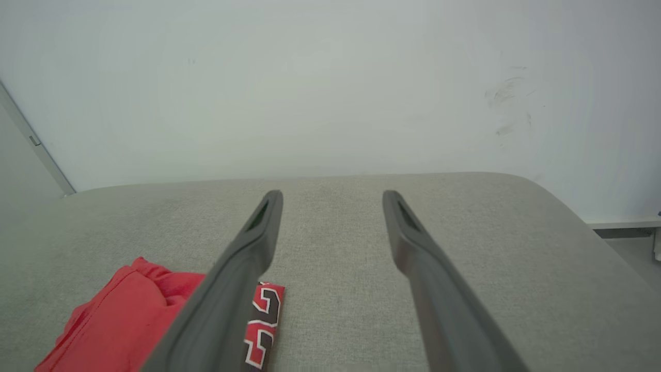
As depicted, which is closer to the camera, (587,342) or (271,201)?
(271,201)

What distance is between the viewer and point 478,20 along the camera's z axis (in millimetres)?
516

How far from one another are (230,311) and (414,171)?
27.45 inches

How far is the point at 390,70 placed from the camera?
0.583 meters

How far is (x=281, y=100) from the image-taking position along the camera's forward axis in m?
0.645

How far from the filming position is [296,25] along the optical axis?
559 mm

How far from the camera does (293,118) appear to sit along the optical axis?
665 mm

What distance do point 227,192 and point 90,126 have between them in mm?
615

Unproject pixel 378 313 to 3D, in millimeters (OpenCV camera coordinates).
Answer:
(52, 137, 256)

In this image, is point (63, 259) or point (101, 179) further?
point (101, 179)

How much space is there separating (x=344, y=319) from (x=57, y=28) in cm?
97.5

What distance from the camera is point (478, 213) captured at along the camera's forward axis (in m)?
0.379

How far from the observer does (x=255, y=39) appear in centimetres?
58.2

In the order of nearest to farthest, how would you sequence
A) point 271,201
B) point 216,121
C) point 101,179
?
point 271,201 → point 216,121 → point 101,179

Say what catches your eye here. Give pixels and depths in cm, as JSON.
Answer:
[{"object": "garment", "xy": [124, 320], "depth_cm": 22.1}]

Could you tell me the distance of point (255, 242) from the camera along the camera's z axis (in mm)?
79

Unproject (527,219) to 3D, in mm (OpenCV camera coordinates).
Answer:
(294, 59, 360)

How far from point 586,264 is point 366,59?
20.79 inches
